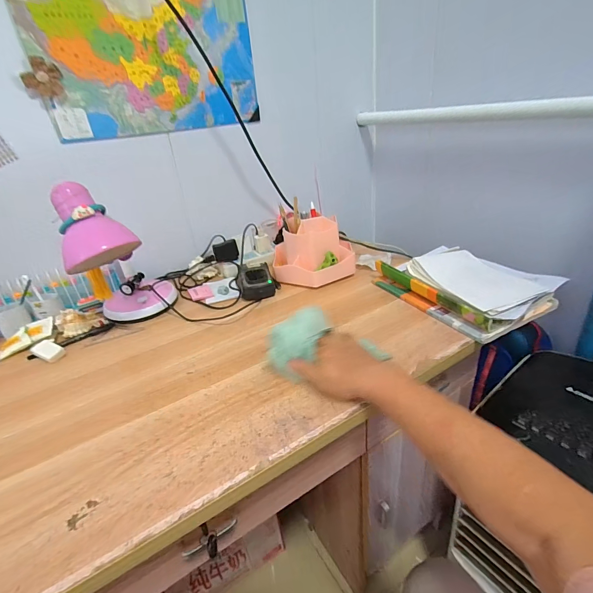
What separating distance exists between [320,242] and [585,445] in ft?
1.759

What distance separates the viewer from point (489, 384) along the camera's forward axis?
0.662 m

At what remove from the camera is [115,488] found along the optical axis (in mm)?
362

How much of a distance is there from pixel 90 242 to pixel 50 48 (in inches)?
15.08

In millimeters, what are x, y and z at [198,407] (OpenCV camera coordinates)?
(-130, 147, 454)

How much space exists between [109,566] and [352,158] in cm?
102.8

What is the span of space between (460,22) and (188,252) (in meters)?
0.791

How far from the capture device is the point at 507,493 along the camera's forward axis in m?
0.292

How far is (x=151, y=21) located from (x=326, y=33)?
396mm

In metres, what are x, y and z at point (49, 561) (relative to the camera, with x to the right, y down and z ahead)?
(-0.222, 0.238, 0.309)

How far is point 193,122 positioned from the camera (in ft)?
2.486

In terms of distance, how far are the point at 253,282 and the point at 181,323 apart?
166mm

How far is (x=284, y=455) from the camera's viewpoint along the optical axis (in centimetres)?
37.8

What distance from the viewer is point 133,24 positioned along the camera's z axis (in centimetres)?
64.0

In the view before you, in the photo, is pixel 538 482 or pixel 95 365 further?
pixel 95 365

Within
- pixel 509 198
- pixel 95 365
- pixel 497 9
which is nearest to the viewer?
pixel 95 365

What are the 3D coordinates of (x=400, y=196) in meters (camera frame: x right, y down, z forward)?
(0.320, -0.307, 1.052)

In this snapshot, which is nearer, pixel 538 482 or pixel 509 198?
pixel 538 482

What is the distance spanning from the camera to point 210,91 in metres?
0.752

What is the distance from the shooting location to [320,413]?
42.2 centimetres

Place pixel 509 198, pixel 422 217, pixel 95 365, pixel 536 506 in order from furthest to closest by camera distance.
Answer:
pixel 422 217 > pixel 509 198 > pixel 95 365 > pixel 536 506

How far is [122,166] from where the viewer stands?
0.718 meters

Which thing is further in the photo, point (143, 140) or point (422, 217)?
point (422, 217)
